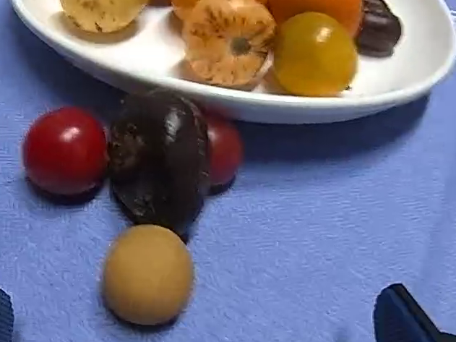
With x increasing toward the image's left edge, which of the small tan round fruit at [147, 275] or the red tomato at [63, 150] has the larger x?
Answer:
The red tomato
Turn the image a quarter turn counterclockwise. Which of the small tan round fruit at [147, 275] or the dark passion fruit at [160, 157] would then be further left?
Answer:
The dark passion fruit
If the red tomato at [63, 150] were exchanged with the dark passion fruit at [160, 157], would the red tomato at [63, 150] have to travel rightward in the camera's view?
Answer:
Yes
